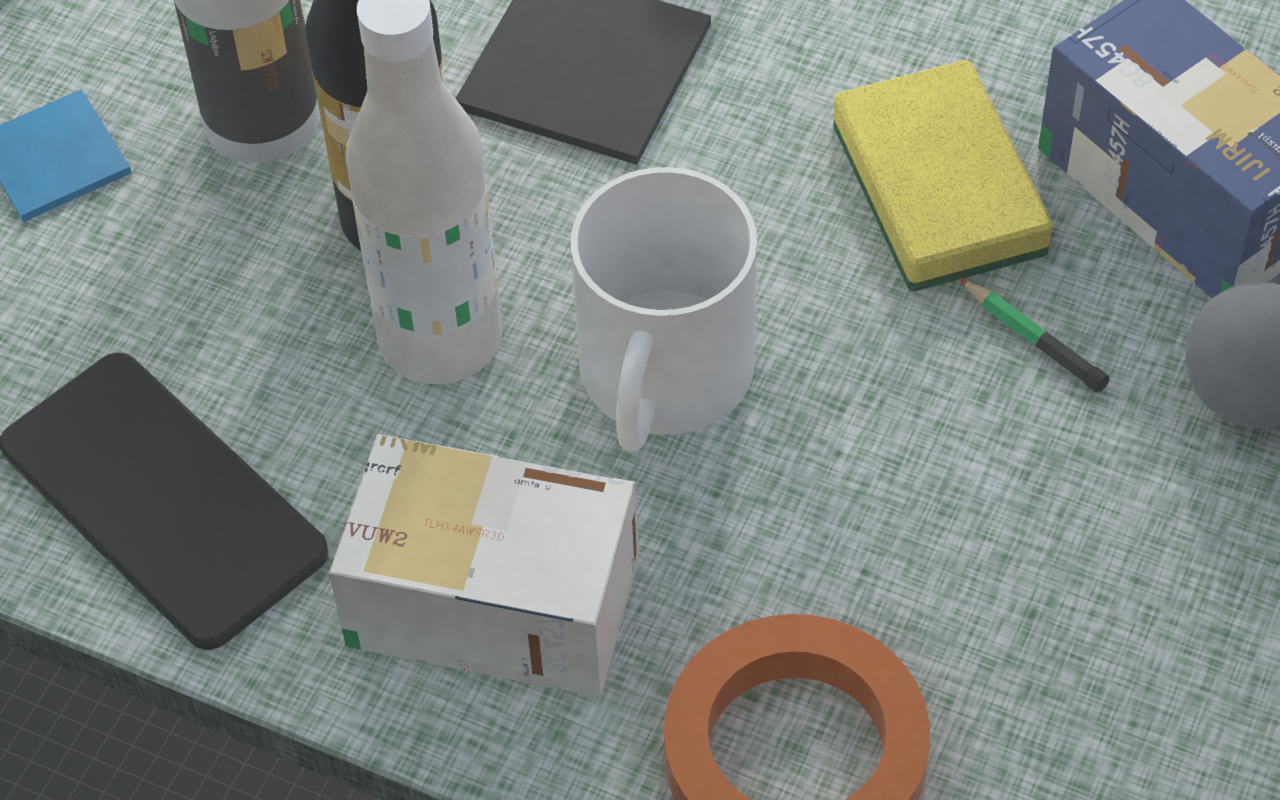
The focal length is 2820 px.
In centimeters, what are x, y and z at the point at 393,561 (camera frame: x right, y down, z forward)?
(-10.5, 6.9, 120.3)

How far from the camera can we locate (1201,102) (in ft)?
4.326

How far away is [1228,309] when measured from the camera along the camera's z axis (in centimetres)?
127.2

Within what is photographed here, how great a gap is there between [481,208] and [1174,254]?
34.3 centimetres

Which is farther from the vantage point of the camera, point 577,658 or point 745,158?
point 745,158

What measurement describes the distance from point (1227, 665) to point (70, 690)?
97.9 cm

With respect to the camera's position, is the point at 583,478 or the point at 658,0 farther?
the point at 658,0

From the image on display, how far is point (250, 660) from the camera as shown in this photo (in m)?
1.252

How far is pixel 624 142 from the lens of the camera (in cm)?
140.4

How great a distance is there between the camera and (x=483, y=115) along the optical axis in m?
1.422

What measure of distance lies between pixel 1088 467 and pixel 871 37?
0.912 feet

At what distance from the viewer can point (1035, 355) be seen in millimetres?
1334

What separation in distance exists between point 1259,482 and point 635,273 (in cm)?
30.6

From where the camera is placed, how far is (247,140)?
4.583 ft

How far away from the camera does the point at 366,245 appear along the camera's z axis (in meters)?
1.265

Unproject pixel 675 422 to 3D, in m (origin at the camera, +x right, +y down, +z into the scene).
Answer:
(0.016, 0.010, 1.306)
